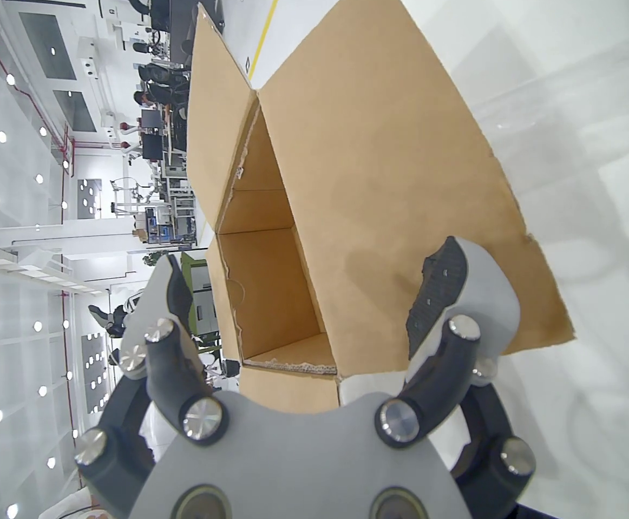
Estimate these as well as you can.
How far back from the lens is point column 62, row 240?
464.4 cm or so.
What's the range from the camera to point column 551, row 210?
About 17.9 cm from the camera.
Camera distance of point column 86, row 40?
Point column 86, row 40 sits about 394.0 cm away.
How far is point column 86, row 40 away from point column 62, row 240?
approx 367.4 cm
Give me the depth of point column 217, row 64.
Close to 22.9 cm.
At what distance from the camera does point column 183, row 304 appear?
I'd estimate 10.1 cm.
